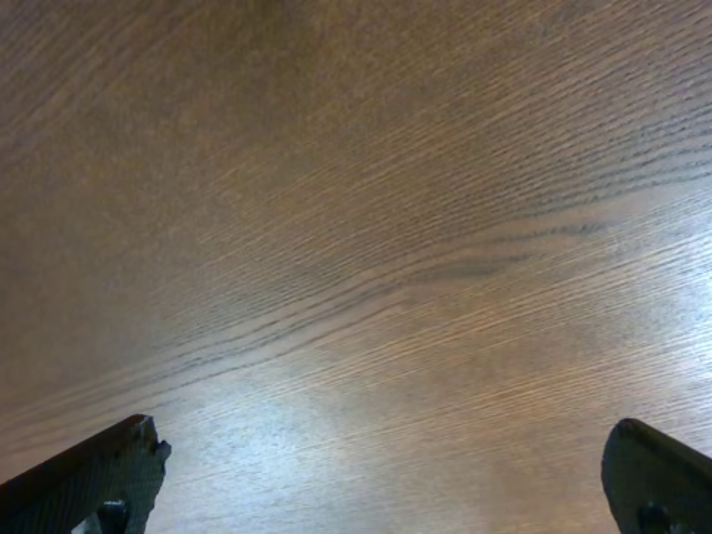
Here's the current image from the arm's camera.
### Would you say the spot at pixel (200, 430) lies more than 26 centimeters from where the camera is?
Yep

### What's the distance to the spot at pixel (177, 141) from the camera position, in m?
Roughly 0.25 meters

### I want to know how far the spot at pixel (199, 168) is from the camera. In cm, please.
Roughly 25 centimeters

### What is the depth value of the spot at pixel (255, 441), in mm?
Roughly 331 millimeters

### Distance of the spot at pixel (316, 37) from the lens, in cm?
Roughly 21 centimeters

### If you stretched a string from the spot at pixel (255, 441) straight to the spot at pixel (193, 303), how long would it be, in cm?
Roughly 11 centimeters

